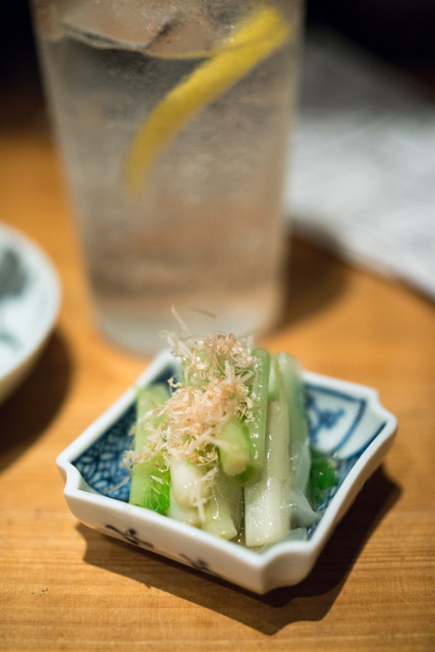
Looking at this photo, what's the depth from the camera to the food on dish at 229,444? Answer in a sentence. The range from the camera to the food on dish at 229,444 is 268 mm.
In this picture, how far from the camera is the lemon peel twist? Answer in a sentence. The lemon peel twist is at a depth of 327 mm.
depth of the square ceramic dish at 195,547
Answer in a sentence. The estimated depth of the square ceramic dish at 195,547 from the camera is 262 mm.
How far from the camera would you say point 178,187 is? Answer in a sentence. Relative to the camera, point 178,187 sits at a depth of 357 mm.
